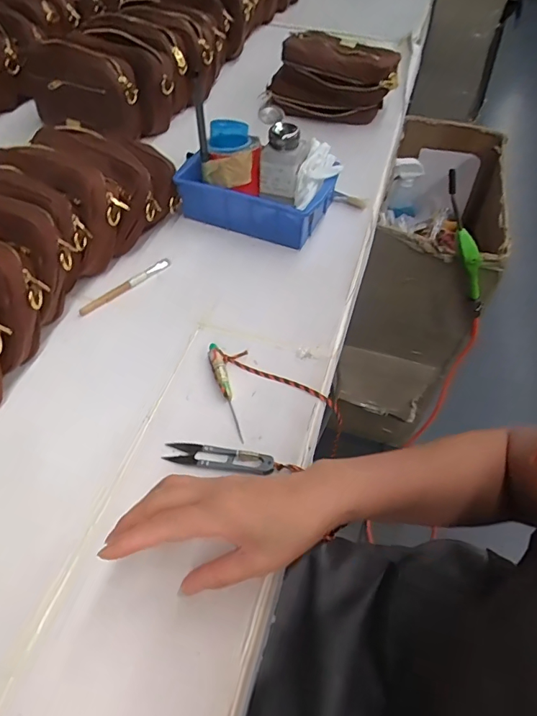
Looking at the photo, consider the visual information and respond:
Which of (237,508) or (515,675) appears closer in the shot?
(237,508)

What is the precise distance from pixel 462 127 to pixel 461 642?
948 millimetres

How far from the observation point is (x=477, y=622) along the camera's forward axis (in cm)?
49.0

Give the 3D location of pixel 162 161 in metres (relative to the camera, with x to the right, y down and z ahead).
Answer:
(-0.147, -0.272, 0.633)

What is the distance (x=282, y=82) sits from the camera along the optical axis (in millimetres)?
845

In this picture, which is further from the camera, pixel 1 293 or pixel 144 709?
pixel 1 293

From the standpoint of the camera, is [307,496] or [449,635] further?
[449,635]

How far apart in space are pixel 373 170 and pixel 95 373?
2.522 ft

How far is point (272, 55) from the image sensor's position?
0.97m

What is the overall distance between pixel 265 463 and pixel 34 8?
98.5 centimetres

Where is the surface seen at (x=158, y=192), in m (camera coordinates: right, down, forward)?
(-0.148, -0.221, 0.611)

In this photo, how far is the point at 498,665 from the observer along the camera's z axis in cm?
47.3

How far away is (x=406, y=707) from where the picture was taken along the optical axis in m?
0.47

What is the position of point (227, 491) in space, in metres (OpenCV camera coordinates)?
(-0.028, 0.091, 0.313)

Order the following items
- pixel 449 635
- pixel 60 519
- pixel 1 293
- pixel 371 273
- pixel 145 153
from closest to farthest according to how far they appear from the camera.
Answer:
pixel 60 519, pixel 1 293, pixel 449 635, pixel 145 153, pixel 371 273

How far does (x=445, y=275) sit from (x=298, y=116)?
39.7 centimetres

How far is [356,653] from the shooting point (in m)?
0.49

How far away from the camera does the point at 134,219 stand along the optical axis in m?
0.57

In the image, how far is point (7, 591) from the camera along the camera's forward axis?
0.36 metres

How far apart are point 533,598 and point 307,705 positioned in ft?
0.85

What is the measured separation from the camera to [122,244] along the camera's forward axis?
1.931ft

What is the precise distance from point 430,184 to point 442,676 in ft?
3.00

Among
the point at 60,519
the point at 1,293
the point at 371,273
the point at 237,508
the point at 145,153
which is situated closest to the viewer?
the point at 237,508
